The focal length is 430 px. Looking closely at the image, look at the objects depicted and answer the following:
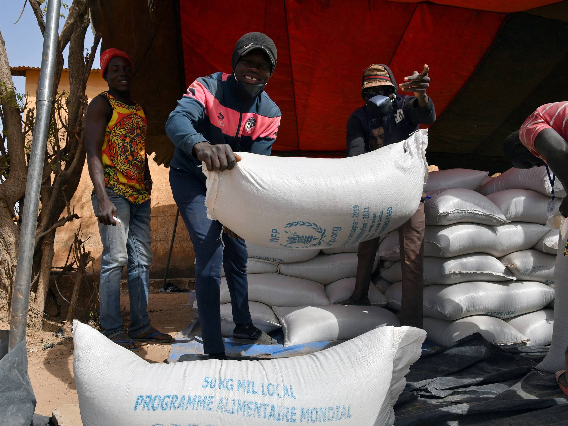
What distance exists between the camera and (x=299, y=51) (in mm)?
3471

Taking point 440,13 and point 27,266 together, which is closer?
point 27,266

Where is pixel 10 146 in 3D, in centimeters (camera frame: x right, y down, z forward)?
(-162, -39, 257)

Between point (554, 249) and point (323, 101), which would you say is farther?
point (323, 101)

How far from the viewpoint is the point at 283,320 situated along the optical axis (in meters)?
2.45

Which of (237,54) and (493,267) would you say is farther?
(493,267)

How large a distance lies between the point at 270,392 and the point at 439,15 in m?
3.00

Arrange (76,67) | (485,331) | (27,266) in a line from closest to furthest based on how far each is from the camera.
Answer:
(27,266), (485,331), (76,67)

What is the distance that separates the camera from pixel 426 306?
248 cm

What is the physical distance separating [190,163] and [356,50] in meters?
2.11

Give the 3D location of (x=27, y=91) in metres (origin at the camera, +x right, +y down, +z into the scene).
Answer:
(-1.71, -0.81, 2.87)

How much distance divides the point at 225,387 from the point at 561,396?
1171mm

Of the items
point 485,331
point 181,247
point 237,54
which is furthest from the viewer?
point 181,247

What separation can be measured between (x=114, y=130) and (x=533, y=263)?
8.46 ft

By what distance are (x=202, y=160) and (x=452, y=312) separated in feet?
5.29

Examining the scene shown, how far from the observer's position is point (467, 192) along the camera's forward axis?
8.74 feet

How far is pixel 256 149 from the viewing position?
77.9 inches

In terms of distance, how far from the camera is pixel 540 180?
2.76 meters

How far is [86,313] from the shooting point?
2.84 m

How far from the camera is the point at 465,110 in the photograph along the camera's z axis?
389cm

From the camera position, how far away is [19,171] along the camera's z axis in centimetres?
258

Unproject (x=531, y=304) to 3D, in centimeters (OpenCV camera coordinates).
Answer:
(146, 54, 255)

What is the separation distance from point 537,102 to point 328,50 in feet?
6.03
